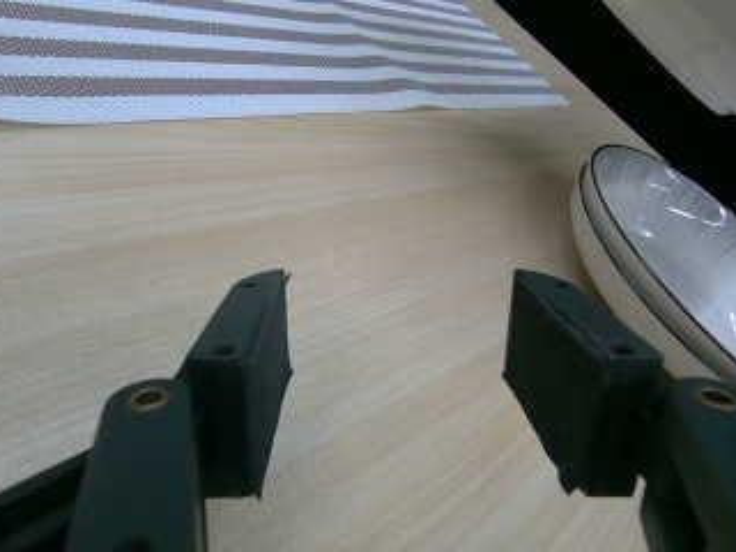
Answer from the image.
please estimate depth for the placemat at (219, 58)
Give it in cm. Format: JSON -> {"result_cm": 23.3}
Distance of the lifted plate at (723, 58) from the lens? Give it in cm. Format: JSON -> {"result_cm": 21.8}
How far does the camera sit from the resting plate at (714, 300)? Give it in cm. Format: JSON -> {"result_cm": 31.6}
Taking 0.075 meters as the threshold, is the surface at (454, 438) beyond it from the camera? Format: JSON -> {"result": true}
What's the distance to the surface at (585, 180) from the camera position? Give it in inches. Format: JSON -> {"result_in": 10.4}
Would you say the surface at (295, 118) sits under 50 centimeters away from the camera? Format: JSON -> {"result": true}
